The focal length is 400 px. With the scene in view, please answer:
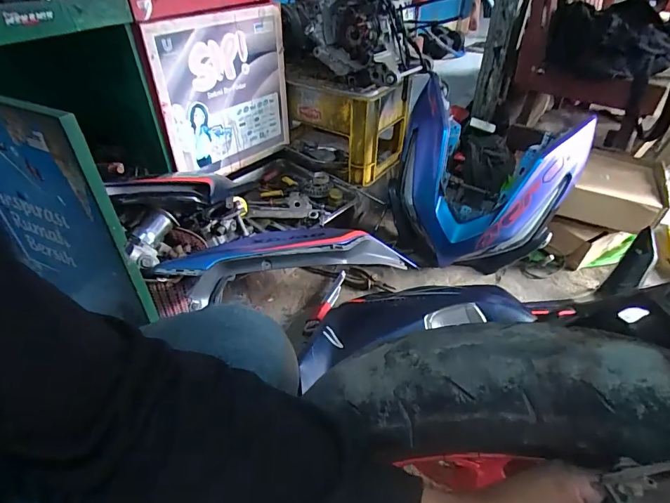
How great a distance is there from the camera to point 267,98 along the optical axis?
1.11 metres

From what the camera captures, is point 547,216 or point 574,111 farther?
point 574,111

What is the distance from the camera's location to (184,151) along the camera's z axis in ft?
3.23

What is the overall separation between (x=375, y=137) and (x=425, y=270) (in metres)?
0.41

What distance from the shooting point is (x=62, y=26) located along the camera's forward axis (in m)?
0.66

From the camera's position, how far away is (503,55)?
1.33 metres

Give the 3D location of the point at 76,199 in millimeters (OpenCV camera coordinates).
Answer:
(-328, -66, 507)

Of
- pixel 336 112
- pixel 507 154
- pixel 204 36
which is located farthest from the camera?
pixel 507 154

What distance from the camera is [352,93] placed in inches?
43.32

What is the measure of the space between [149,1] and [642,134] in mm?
1478

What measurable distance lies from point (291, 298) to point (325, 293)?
8.7 cm

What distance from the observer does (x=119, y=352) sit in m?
0.29

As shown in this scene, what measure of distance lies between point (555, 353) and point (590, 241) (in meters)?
0.95

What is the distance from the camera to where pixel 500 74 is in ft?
4.53

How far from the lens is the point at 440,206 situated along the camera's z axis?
1.02m

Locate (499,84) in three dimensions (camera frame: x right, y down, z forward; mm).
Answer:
(580, -588, 1407)

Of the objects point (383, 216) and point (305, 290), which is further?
point (383, 216)

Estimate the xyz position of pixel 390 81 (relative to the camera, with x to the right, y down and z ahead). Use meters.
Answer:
(0.141, -0.435, 1.020)

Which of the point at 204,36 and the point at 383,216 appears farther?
the point at 383,216

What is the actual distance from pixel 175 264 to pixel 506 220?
77.1cm

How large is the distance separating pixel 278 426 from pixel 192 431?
0.201 feet

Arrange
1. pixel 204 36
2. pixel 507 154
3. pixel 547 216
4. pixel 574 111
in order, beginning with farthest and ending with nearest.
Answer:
pixel 574 111, pixel 507 154, pixel 547 216, pixel 204 36

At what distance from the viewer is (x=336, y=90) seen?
1.11 m
